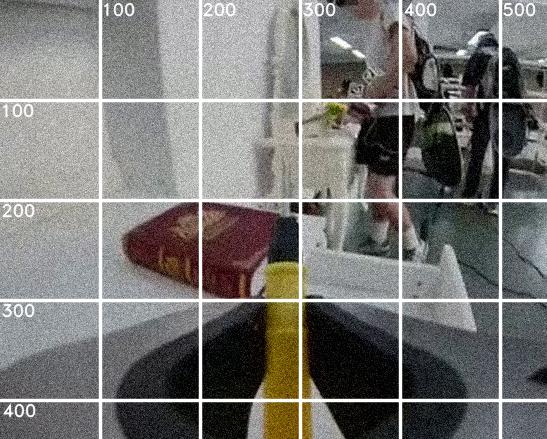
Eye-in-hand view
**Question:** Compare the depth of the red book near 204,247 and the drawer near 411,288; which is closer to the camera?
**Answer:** the red book

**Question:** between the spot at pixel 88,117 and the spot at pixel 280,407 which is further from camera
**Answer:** the spot at pixel 88,117

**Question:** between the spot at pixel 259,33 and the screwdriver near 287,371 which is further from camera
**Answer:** the spot at pixel 259,33

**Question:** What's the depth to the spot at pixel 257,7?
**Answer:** 41.6in

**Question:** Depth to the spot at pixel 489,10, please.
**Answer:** 94.3in

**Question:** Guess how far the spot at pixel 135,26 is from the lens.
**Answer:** 18.2in

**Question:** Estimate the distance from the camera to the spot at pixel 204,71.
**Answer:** 34.4in

